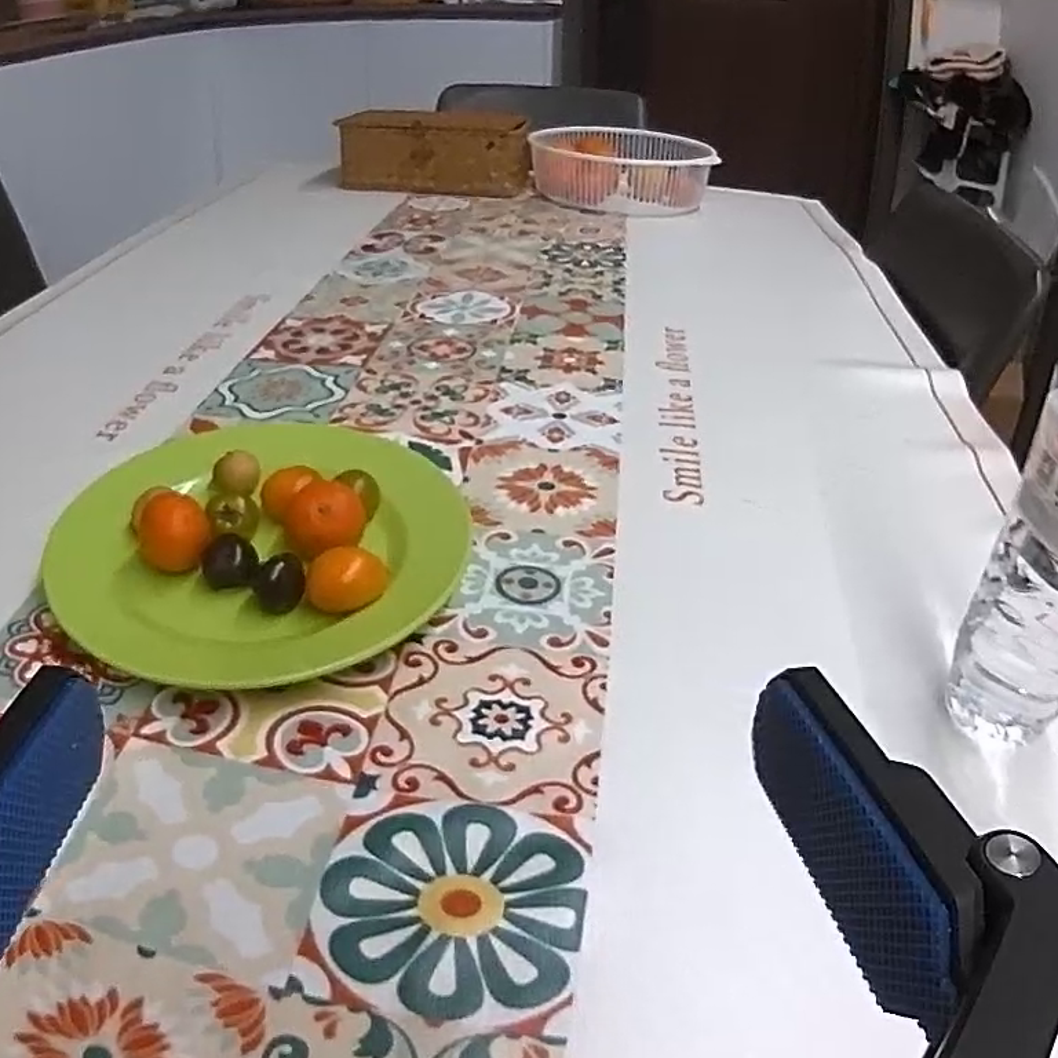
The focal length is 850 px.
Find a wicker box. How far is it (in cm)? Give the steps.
Position in the image: (389, 150)
Endpoints: (342, 153), (528, 153)
Span in pixels = 528 - 342 = 186 px
Actual span ≈ 25.7 cm
Depth = focal length × actual span / span in pixels = 850 × 25.7 / 186 = 117.4 cm
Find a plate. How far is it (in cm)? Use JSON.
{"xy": [167, 630], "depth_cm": 37.5}
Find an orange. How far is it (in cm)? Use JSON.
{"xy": [343, 580], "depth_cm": 37.8}
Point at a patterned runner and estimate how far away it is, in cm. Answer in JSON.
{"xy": [274, 1021], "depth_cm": 21.8}
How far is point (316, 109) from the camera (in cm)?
205.8
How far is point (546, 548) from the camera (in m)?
0.442
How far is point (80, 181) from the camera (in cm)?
156.7
